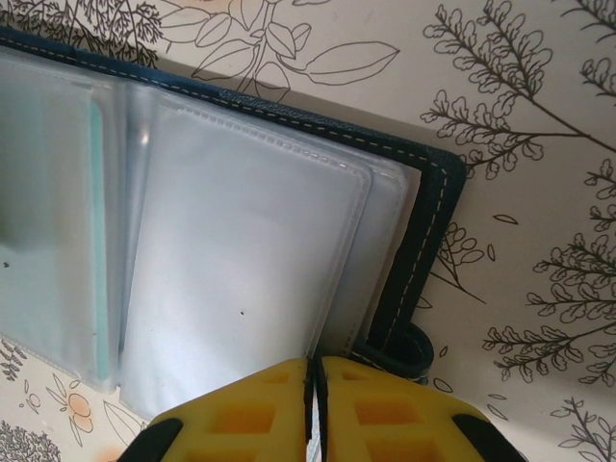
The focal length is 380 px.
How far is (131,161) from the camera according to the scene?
98 millimetres

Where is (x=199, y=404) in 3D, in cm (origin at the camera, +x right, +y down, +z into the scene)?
(-2.0, 3.2, 6.8)

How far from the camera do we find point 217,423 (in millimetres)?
66

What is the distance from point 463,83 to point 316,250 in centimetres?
4.6

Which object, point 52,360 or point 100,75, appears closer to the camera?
point 100,75

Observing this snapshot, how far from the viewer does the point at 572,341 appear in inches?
3.24

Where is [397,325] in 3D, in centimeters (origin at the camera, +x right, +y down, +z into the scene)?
(2.0, 2.2, 8.7)

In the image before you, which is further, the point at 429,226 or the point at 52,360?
the point at 52,360

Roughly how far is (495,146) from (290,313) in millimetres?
58

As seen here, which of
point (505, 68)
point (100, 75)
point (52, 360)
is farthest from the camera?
point (52, 360)

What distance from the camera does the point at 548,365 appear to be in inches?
3.36

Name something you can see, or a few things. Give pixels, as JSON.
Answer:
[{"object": "clear sleeve", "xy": [240, 278]}]

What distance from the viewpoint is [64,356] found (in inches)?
4.84

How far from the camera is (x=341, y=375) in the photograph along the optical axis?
79 millimetres

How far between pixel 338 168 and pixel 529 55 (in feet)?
0.140

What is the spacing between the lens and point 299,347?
92 millimetres

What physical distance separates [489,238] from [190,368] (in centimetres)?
8.7

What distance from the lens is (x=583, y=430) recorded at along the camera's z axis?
0.284ft
